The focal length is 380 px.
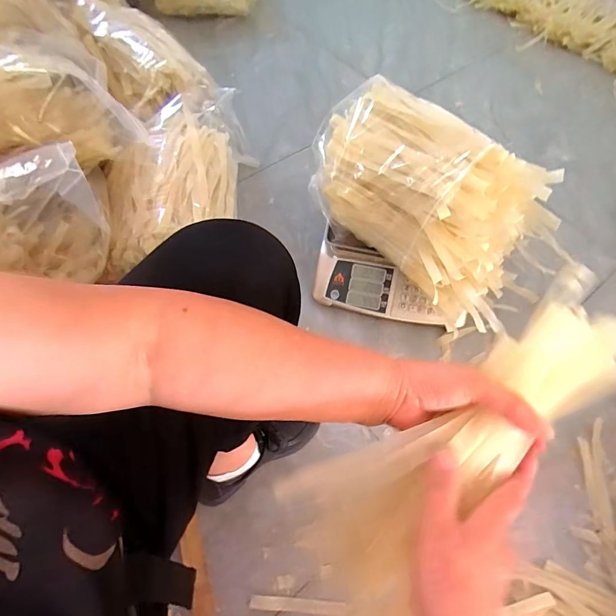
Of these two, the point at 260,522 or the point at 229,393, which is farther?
the point at 260,522

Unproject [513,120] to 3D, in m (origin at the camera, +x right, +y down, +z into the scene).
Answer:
(0.656, -0.599, 1.230)

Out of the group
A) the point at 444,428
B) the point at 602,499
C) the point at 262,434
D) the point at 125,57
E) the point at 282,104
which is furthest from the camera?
the point at 282,104

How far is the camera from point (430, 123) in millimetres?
643

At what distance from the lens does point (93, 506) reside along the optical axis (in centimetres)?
22.7

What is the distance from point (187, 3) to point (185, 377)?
1.561m

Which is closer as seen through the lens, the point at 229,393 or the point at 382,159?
the point at 229,393

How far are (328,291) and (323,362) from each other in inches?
20.97

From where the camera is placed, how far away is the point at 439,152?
24.45 inches

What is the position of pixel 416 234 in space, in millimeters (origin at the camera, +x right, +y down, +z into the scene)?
(190, -129, 672)

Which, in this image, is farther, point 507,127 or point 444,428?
point 507,127

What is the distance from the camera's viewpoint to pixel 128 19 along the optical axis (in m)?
0.933

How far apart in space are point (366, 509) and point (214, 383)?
160mm

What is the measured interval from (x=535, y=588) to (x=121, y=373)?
72.3 cm

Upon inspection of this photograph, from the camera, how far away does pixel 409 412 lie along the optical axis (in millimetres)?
326

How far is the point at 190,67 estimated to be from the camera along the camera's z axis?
0.886 meters

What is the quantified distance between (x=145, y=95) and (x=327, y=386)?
84.4 centimetres

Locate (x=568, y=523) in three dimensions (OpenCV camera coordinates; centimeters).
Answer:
(46.1, 38.1, 68.0)

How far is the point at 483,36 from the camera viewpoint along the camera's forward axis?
1495 millimetres

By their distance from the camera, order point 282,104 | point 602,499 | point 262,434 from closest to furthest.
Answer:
point 262,434
point 602,499
point 282,104

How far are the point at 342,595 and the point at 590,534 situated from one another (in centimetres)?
44.7

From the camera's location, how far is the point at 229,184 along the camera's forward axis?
79.8 cm

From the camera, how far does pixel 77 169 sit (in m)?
0.484
